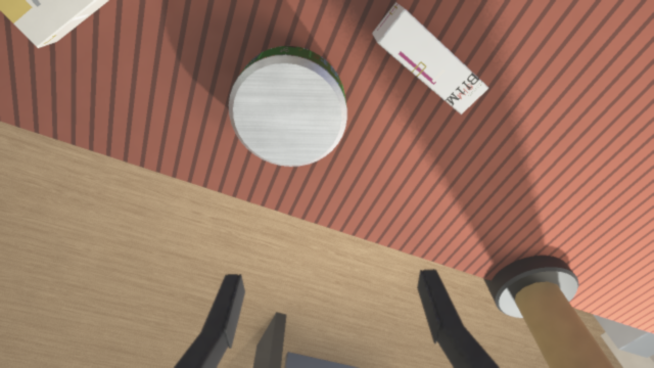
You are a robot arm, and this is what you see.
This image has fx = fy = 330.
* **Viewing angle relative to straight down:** 35°
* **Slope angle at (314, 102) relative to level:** 0°
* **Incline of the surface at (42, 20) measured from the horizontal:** 0°
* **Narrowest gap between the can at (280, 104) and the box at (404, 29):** 3.6 cm
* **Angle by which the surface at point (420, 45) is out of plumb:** 90°
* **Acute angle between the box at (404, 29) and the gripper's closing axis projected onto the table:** 38°
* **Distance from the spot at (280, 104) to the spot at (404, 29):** 9.3 cm
